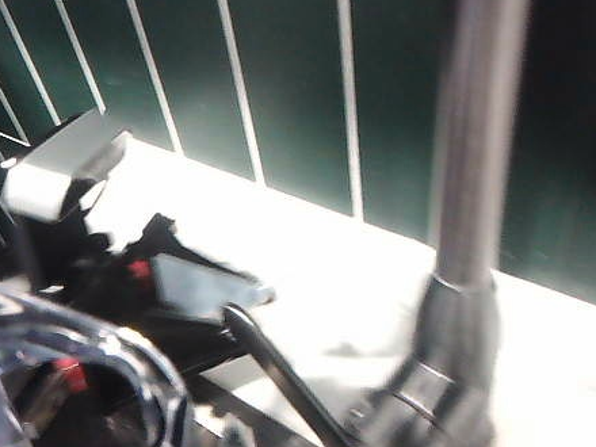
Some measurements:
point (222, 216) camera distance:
46.7 centimeters
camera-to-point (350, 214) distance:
39.5 centimeters
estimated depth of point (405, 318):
40.3 centimeters
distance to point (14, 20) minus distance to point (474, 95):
28.5 centimeters
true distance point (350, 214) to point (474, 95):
21.4 centimeters
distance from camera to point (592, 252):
31.0 centimeters
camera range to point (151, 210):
50.3 centimeters
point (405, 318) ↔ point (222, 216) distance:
15.6 centimeters
